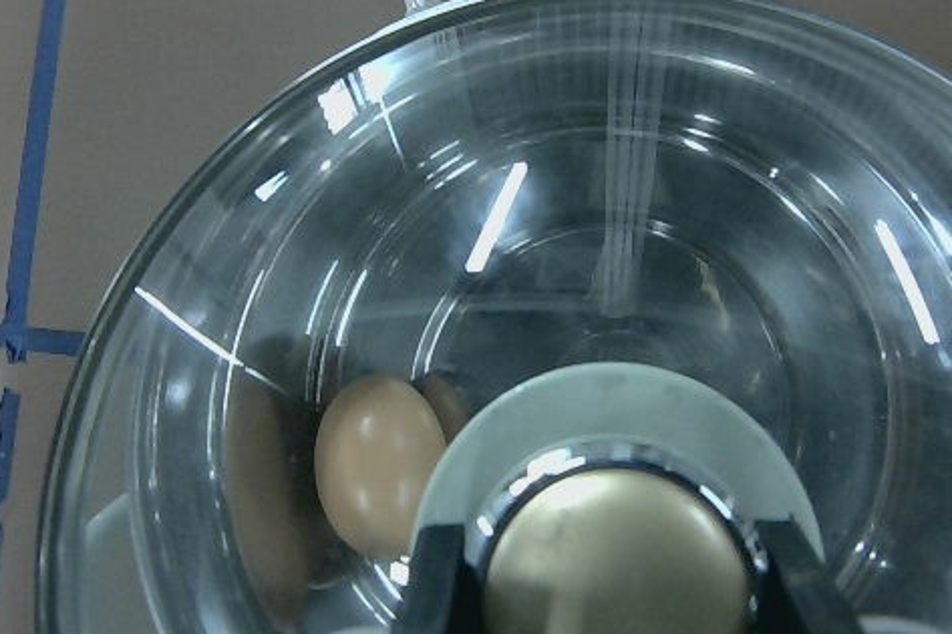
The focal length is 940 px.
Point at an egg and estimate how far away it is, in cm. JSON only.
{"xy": [379, 447], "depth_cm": 28.8}
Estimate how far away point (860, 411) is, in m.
0.283
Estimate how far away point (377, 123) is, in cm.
24.0
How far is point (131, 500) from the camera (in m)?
0.225
